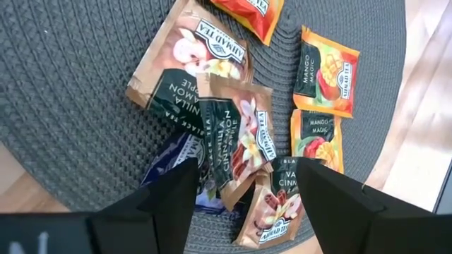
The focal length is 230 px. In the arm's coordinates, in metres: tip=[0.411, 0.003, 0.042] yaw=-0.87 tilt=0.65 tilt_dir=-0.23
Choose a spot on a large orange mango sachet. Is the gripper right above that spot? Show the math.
Large orange mango sachet: at (323, 89)
Going straight down, the gripper lands at: (235, 166)
Gap right in the picture ≈ 0.103 m
Gap up in the picture ≈ 0.054 m
Picture right, in the arm's axes = (cos(yaw), sin(yaw)) = (cos(-0.87), sin(-0.87)) = (0.645, -0.764)
Picture up, in the arm's axes = (-sin(yaw), cos(yaw)) = (0.764, 0.645)
Move = gap right * picture right + gap up * picture up = 0.103 * (0.645, -0.764) + 0.054 * (0.764, 0.645) = (0.108, -0.044) m
Goal = tip + move = (0.411, 0.003) + (0.108, -0.044) = (0.519, -0.041) m
Distance to move = sqrt(0.108^2 + (-0.044)^2) = 0.117 m
Lined up (within 0.02 m)? 0.117 >= 0.02, so no
